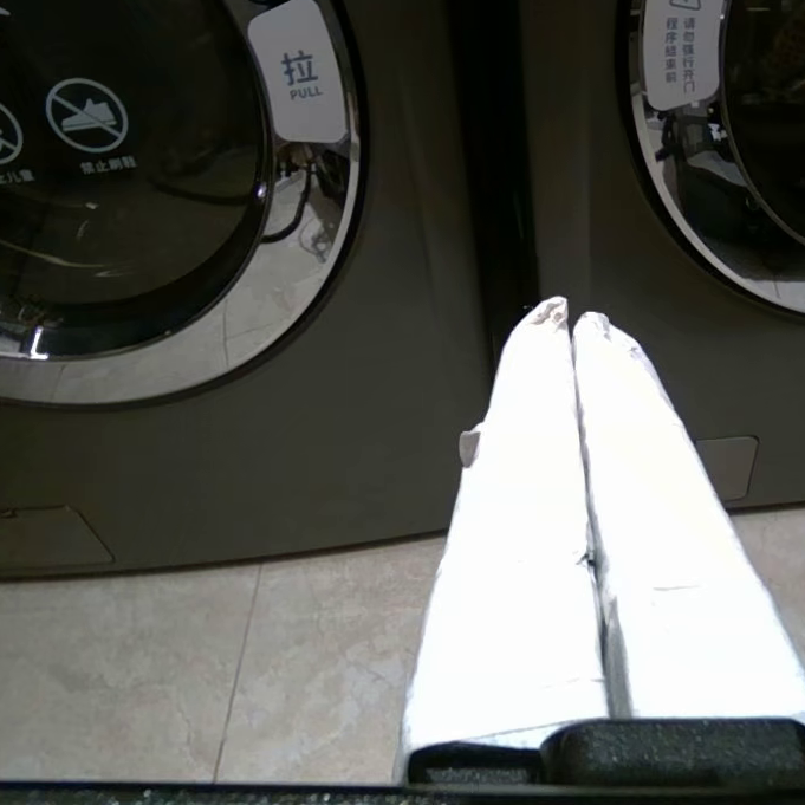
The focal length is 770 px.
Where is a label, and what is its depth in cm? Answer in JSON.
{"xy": [286, 32], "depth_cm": 52.2}
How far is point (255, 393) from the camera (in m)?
0.740
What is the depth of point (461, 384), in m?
0.770
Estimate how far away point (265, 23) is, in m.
0.517
